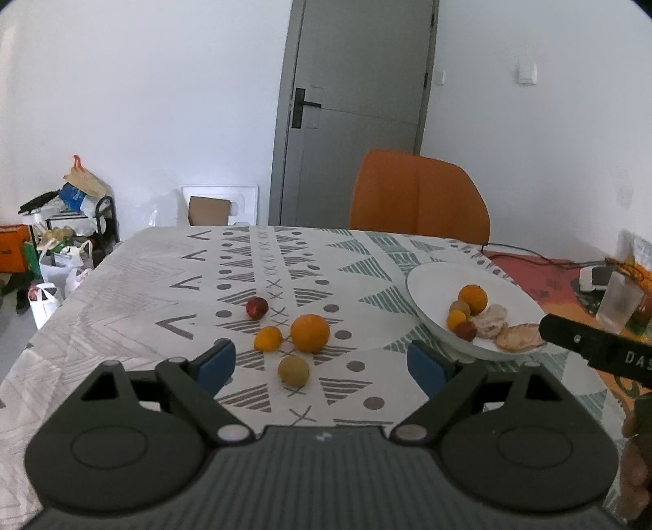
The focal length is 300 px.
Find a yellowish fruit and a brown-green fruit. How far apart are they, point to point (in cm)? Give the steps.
Yellowish fruit: at (309, 332), depth ~ 28.3 cm
Brown-green fruit: at (293, 369), depth ~ 24.6 cm
Difference in the image plane ~ 2.8 cm
Depth difference = 28.3 - 24.6 = 3.7 cm
Distance = sqrt(difference in the image plane**2 + depth difference**2) = sqrt(2.8**2 + 3.7**2) = 4.6 cm
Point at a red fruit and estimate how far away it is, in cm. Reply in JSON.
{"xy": [256, 306], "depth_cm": 32.1}
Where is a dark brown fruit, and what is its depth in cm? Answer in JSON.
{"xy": [467, 330], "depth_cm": 31.0}
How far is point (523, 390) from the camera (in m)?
0.068
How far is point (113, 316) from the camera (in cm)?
28.2
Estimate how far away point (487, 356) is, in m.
0.271
